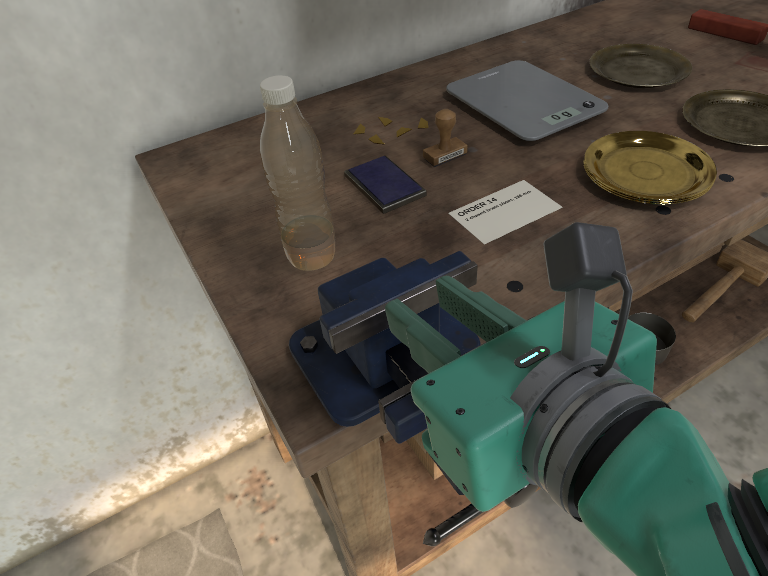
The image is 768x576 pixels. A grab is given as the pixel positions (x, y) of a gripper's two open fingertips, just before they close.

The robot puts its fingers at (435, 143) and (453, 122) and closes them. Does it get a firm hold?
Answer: Yes

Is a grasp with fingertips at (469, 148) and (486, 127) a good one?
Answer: No

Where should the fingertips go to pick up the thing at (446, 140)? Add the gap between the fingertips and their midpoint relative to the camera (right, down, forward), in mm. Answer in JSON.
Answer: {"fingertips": [[425, 139], [469, 129]], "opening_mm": 67, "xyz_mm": [89, -216, 802]}

